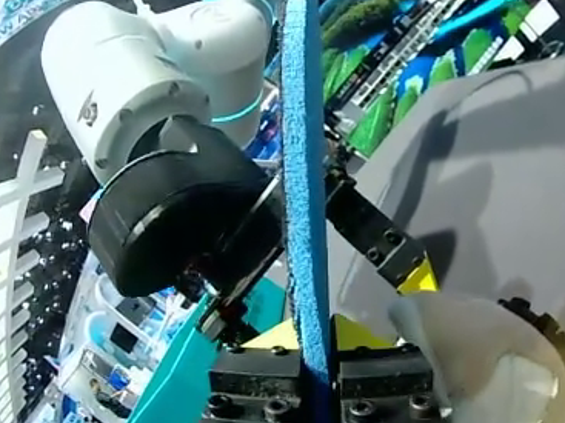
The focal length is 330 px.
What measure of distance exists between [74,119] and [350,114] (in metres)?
2.228

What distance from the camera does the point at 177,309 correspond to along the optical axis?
5435 millimetres

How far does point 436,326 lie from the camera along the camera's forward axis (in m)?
0.087

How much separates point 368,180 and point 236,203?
604 mm

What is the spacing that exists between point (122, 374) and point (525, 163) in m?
5.996

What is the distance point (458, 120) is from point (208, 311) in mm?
468

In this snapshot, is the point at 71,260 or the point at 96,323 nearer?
the point at 96,323

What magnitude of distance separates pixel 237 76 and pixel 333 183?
0.577ft

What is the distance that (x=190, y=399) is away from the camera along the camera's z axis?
1.189 feet

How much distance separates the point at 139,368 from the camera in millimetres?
4719

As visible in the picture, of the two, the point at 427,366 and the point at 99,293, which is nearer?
the point at 427,366

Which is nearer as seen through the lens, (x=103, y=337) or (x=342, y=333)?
(x=342, y=333)

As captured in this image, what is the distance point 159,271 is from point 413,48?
235.1 cm

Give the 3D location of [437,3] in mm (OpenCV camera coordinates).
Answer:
(1048, -1486, 1775)

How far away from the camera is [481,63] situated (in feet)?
6.042

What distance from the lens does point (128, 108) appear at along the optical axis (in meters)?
0.170

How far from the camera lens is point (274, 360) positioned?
0.083 m

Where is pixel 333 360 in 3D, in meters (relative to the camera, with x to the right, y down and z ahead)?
(0.013, 0.042, 0.083)

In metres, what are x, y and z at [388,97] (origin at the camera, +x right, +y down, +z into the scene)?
(0.711, -0.784, 2.052)

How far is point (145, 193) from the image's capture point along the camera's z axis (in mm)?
116

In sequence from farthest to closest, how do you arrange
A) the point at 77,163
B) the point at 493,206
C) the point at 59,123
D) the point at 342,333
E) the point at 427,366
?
the point at 77,163 > the point at 59,123 > the point at 493,206 > the point at 342,333 > the point at 427,366

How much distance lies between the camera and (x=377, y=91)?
6.941 feet

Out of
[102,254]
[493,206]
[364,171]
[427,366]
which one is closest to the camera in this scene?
[427,366]
